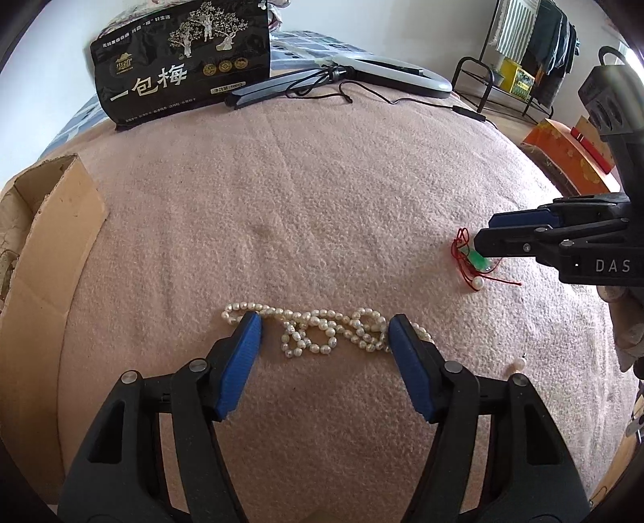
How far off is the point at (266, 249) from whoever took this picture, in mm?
Looks like 143 mm.
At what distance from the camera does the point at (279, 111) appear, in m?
I'd say 0.249 m.
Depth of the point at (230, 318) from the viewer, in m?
Estimated at 0.116 m.
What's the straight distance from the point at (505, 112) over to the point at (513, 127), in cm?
37.4 cm
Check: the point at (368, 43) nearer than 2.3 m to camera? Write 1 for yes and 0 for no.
1
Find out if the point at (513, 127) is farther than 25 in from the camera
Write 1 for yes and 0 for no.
1
